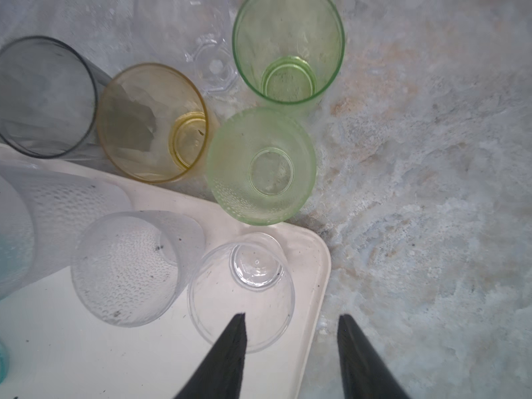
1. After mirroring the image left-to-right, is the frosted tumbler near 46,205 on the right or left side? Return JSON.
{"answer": "right"}
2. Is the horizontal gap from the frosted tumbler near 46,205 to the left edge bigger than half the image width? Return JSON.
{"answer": "no"}
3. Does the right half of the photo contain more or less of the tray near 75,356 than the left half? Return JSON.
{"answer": "less"}
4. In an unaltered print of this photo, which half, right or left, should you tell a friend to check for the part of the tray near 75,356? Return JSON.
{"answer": "left"}
